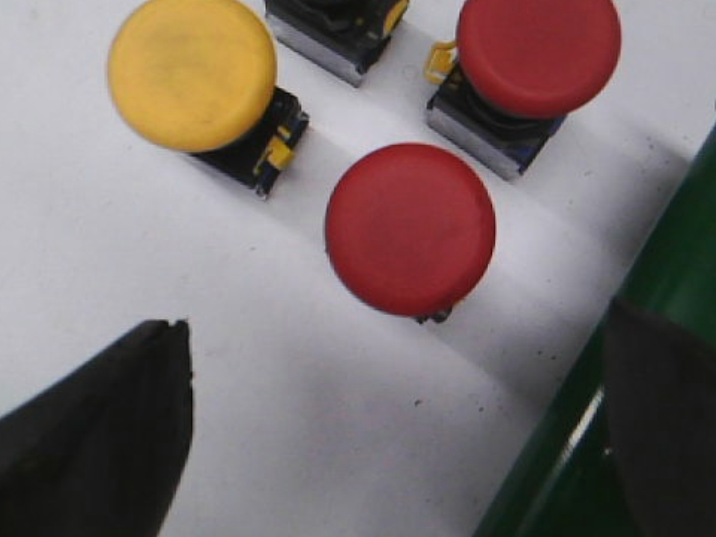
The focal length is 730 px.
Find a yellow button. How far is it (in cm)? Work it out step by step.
Pixel: (191, 67)
Endpoints: (108, 70), (275, 70)
Apparent span = 275 - 108 = 167 px
True span ≈ 3.7 cm
Depth = focal length · true span / apparent span = 730 · 3.7 / 167 = 16.2 cm
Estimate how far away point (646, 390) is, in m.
0.106
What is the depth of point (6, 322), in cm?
22.9
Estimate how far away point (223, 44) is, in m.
0.167
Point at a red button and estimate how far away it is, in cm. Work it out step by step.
Pixel: (410, 214)
Endpoints: (410, 143), (410, 315)
Apparent span = 315 - 143 = 172 px
True span ≈ 3.8 cm
Depth = focal length · true span / apparent span = 730 · 3.8 / 172 = 16.1 cm
